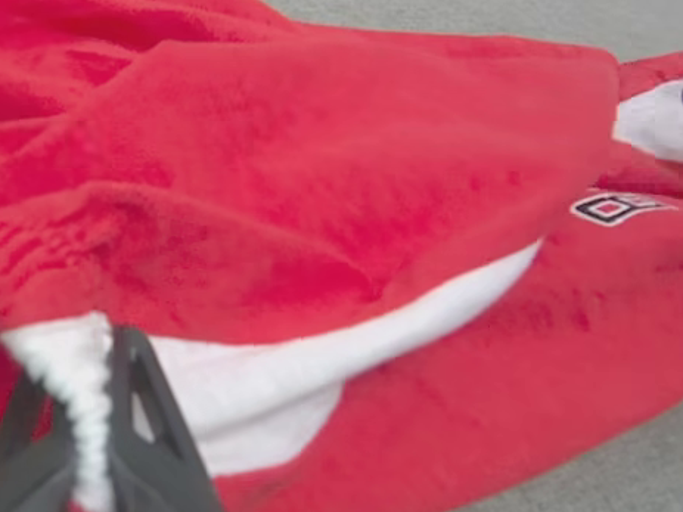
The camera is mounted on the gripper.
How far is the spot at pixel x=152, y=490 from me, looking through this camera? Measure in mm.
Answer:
~70 mm
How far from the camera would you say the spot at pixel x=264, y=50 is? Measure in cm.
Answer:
~16.7 cm
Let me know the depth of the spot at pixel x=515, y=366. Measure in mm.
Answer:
~174 mm
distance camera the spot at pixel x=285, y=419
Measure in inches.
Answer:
~5.1 in
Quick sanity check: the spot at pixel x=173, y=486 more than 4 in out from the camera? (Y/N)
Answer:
N
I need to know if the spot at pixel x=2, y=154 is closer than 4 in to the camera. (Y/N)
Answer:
N
